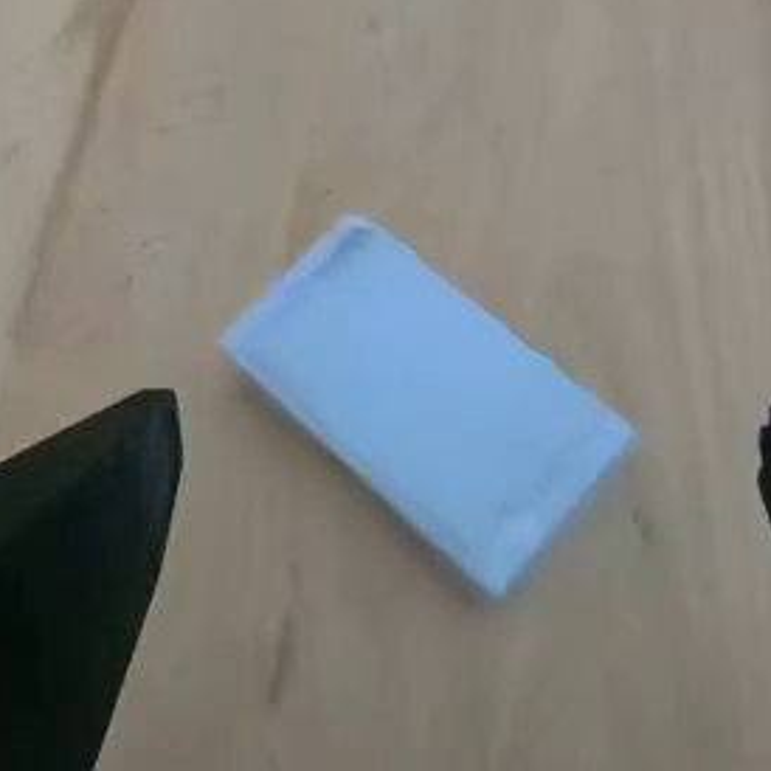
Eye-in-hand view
How far does the pale white-blue block extend at its longest? Tell me briefly.
=> Probably 2.6 in.
what is distance of the pale white-blue block to the camera
Tell me briefly.
=> The depth is 6.3 in.
Tell me if the pale white-blue block is wider than 1 in.
=> yes
